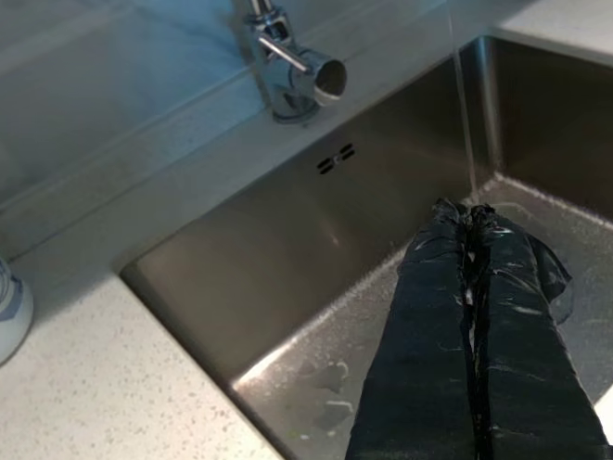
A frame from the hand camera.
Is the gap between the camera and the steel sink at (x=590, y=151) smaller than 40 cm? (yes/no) no
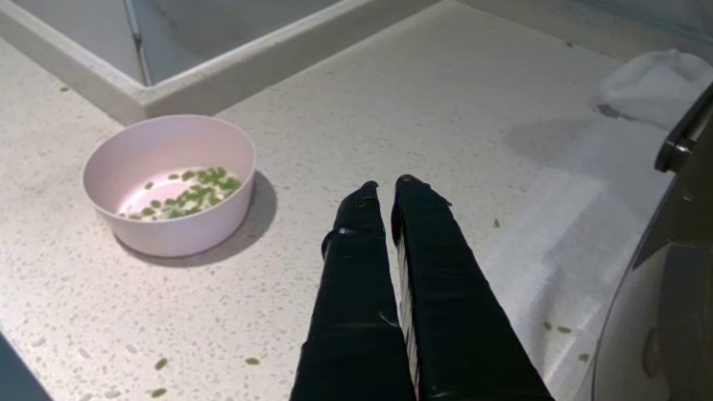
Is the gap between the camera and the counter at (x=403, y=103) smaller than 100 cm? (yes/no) yes
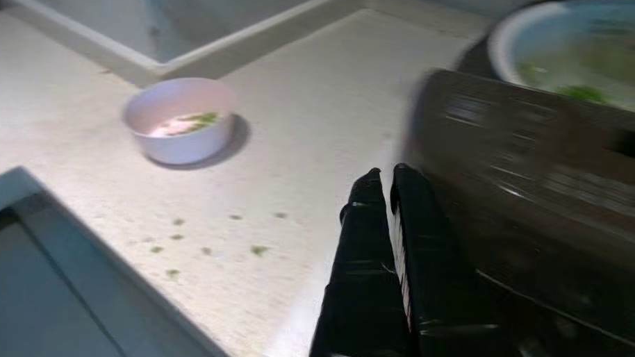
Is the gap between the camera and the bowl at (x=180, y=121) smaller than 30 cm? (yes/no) no
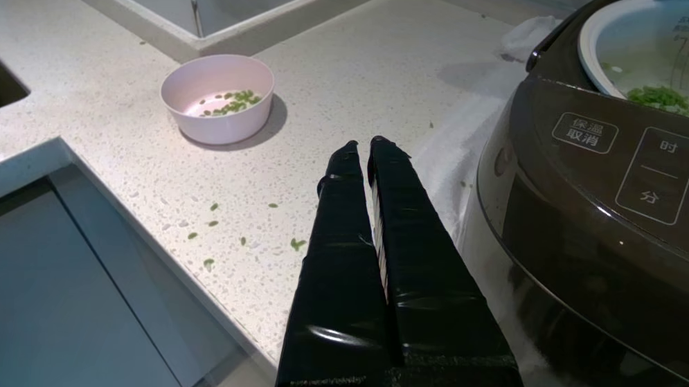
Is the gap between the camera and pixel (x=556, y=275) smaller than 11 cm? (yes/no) no
